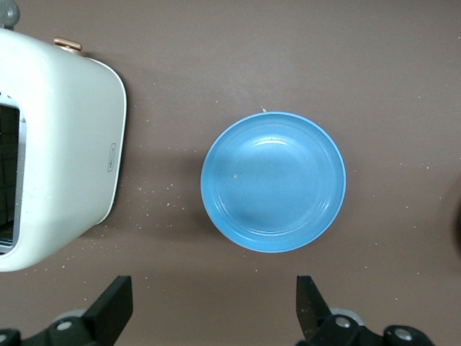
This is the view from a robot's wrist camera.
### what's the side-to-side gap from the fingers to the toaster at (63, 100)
Left: 0.140 m.

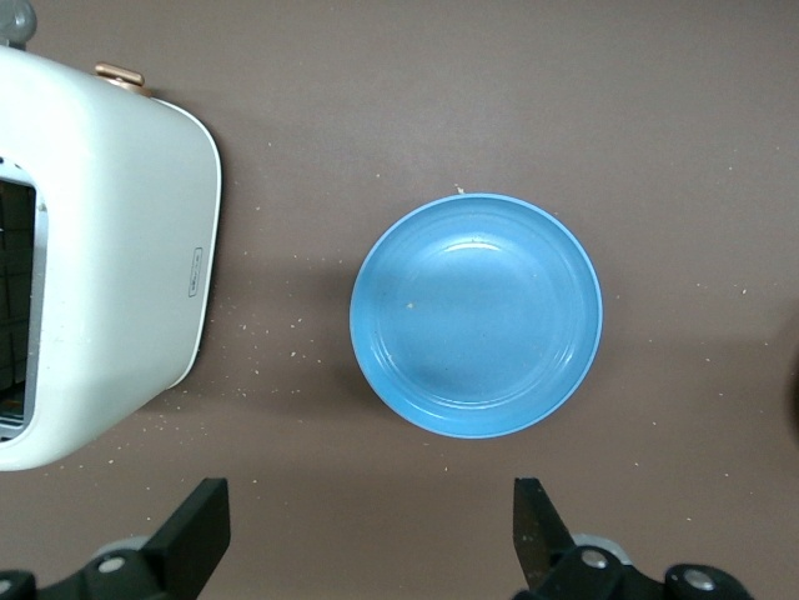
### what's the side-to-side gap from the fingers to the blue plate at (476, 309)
Right: 0.069 m.

